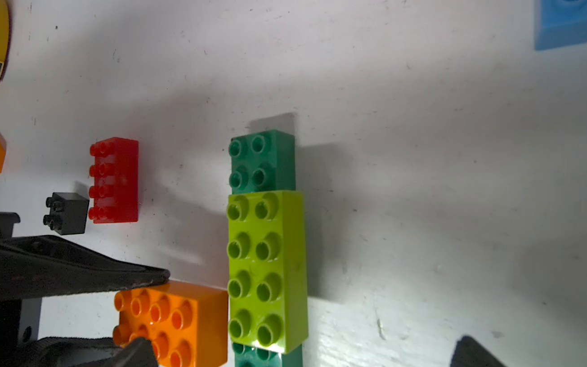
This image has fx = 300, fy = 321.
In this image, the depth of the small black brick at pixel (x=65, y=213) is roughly 28 centimetres.
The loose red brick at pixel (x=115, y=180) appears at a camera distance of 24 centimetres.
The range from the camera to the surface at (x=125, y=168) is 25 centimetres.
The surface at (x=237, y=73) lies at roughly 20 centimetres from the camera.
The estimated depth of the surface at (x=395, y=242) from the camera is 14 centimetres.
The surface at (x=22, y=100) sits 41 centimetres from the camera.
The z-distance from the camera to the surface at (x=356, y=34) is 16 centimetres.
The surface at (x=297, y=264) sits 14 centimetres from the camera.
